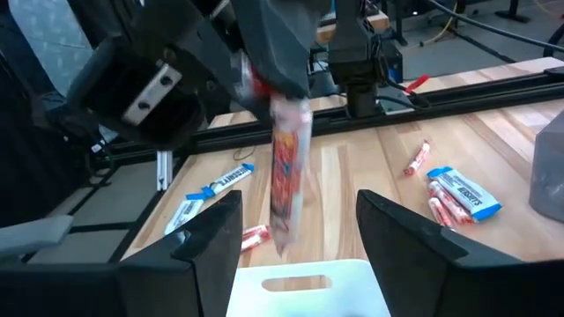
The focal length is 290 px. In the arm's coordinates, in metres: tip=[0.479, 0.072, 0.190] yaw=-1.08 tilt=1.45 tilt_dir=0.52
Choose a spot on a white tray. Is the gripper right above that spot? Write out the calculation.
White tray: at (351, 298)
Spot straight below the gripper: (308, 203)
Gap right in the image ~ 0.012 m
Gap up in the image ~ 0.058 m (measured parallel to the ground, though from here the point appears below the landing spot)
Image right, in the arm's axes = (cos(yaw), sin(yaw)) = (cos(-1.08), sin(-1.08)) = (0.471, -0.882)
Image up, in the arm's axes = (-sin(yaw), cos(yaw)) = (0.882, 0.471)
Move = gap right * image right + gap up * image up = 0.012 * (0.471, -0.882) + 0.058 * (0.882, 0.471) = (0.057, 0.017) m
Goal = tip + move = (0.479, 0.072) + (0.057, 0.017) = (0.536, 0.089) m
Length of the move = sqrt(0.057**2 + 0.017**2) = 0.059 m
Lined up (within 0.02 m)? 0.059 >= 0.02, so no
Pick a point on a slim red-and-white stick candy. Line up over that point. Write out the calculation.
Slim red-and-white stick candy: at (416, 163)
Spot straight below the gripper: (308, 203)
Gap right in the image ~ 0.144 m
Gap up in the image ~ 0.261 m
Image right, in the arm's axes = (cos(yaw), sin(yaw)) = (cos(-1.08), sin(-1.08)) = (0.471, -0.882)
Image up, in the arm's axes = (-sin(yaw), cos(yaw)) = (0.882, 0.471)
Move = gap right * image right + gap up * image up = 0.144 * (0.471, -0.882) + 0.261 * (0.882, 0.471) = (0.298, -0.004) m
Goal = tip + move = (0.479, 0.072) + (0.298, -0.004) = (0.777, 0.068) m
Length of the move = sqrt(0.298**2 + (-0.004)**2) = 0.298 m
Lined up already (within 0.02 m)? 0.298 >= 0.02, so no
